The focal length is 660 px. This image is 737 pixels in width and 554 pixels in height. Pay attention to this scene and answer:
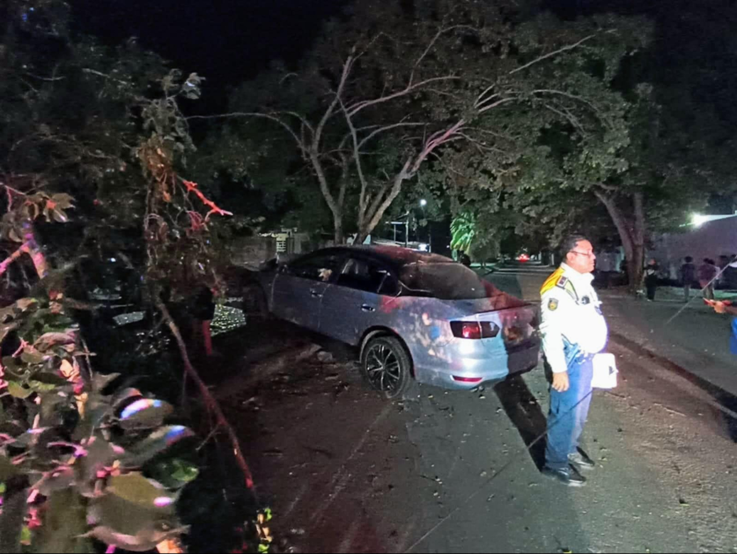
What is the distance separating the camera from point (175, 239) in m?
5.57

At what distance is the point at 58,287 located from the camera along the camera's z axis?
4.45 m

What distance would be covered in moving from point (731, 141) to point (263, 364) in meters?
14.5

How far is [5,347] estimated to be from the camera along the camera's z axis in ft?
17.8

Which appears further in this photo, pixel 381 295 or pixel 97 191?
pixel 381 295

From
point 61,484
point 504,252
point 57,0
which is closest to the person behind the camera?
point 61,484

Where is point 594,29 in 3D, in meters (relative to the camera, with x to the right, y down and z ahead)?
(4.04, -4.42, 11.73)

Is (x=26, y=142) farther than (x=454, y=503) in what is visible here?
Yes

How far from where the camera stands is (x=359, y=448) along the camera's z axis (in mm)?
5543

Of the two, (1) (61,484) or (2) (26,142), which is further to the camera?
(2) (26,142)

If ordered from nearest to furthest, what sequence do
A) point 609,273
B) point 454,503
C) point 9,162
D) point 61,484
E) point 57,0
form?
point 61,484 < point 454,503 < point 9,162 < point 57,0 < point 609,273

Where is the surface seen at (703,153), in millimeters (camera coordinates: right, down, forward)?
(8881, -3284, 17422)

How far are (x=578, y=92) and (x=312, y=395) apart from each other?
8.08 m

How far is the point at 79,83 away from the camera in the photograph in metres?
6.69

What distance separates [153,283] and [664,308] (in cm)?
1480

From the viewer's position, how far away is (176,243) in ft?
18.2

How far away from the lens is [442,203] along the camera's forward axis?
19.2m

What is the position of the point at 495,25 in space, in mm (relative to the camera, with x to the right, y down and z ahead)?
(2229, -4408, 11531)

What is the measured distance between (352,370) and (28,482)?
4519 millimetres

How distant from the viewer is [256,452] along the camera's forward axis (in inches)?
215

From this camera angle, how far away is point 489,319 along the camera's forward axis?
20.7 ft

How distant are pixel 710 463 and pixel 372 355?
331 cm

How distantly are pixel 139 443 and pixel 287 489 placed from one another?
1.45m
